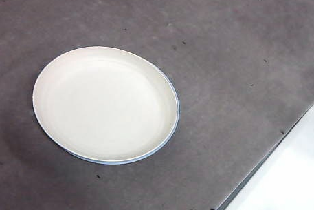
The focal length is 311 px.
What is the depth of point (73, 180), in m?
0.427
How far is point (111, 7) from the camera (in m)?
0.579
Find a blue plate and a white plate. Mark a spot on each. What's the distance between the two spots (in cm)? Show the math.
Blue plate: at (173, 126), depth ≈ 49.0 cm
White plate: at (104, 102), depth ≈ 48.9 cm
Offset across the image ≈ 11.3 cm
Depth offset = 49.0 − 48.9 = 0.1 cm
Straight-line distance = √(offset across the image² + depth offset²) = √(11.3² + 0.1²) = 11.3 cm
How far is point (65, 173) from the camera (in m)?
0.428
